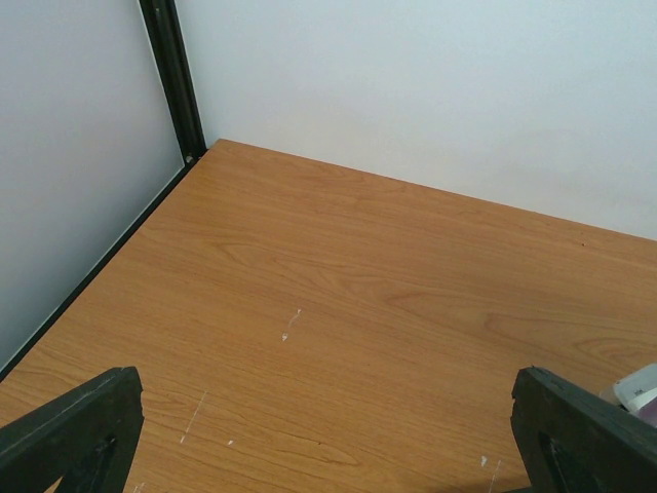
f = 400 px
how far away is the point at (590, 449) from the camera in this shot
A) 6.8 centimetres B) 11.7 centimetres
A
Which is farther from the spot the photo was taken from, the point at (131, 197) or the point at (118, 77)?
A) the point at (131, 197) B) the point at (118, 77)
A
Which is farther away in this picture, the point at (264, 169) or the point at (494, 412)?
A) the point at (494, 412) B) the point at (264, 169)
B
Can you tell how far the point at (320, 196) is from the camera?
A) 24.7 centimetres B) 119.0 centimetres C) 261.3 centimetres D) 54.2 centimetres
D
